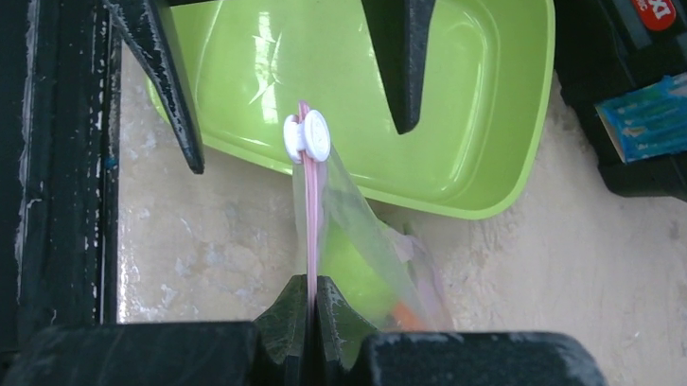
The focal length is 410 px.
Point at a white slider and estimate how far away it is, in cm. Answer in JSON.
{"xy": [308, 139], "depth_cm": 12.4}
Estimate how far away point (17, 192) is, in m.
0.36
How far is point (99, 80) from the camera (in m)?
0.39
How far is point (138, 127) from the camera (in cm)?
39.8
